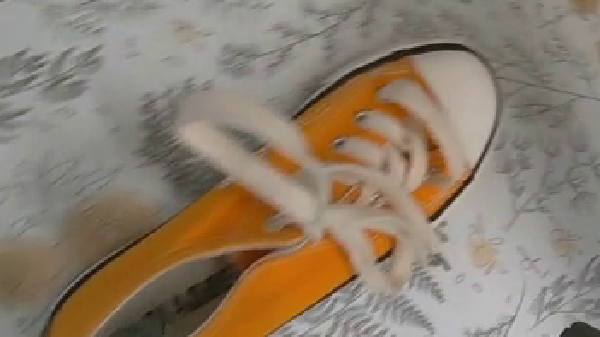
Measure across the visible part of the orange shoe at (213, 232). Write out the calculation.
True size ~ 22.2 cm
Opposite edges: (55, 310), (496, 94)
Size in pixels = sqrt((496 - 55)**2 + (310 - 94)**2) = 491 px
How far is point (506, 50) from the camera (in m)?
0.390
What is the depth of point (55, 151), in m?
0.283
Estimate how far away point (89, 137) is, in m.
0.290
